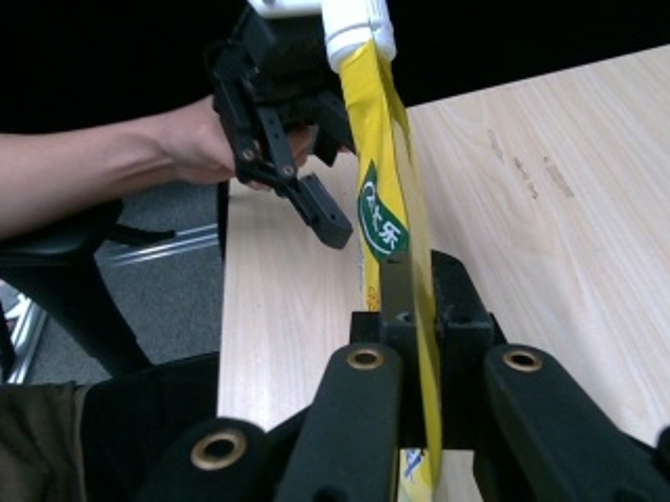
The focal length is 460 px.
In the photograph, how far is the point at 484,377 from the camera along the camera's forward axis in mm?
70

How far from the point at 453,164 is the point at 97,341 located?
1.524ft

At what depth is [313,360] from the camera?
0.317m

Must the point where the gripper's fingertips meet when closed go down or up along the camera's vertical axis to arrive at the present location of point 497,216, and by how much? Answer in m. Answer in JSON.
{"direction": "up", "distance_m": 0.034}

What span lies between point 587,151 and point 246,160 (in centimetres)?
29.3

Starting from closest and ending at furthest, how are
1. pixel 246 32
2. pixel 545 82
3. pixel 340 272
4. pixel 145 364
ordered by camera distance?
pixel 246 32
pixel 340 272
pixel 545 82
pixel 145 364

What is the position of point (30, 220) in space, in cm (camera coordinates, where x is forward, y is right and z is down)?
(39.5, -25.0, -2.5)

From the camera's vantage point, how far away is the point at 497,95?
445 mm

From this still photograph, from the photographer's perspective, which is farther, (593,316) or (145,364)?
(145,364)

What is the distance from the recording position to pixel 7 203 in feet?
1.256

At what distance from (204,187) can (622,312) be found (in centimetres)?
135.4

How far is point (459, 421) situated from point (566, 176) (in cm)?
34.2

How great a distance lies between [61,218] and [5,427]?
0.178 metres

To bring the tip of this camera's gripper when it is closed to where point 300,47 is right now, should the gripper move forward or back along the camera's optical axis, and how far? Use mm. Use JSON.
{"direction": "forward", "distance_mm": 143}

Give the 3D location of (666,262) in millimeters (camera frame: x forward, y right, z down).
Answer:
(295, 229, 8)

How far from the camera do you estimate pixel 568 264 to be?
1.029 feet

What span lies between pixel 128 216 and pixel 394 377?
155.1 cm

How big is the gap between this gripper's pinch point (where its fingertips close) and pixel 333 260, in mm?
255

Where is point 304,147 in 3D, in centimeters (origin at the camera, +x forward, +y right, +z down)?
(31.8, -2.0, -7.2)

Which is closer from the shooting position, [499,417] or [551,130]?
[499,417]

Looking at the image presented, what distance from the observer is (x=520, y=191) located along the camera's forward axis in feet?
1.195

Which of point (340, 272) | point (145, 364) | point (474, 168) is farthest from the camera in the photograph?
point (145, 364)

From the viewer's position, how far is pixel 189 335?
3.764 ft

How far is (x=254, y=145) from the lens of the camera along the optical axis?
25.4 centimetres

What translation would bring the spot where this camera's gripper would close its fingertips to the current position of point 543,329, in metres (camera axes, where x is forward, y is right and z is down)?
(0.179, 0.120, 0.045)

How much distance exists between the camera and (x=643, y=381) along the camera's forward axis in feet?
0.836
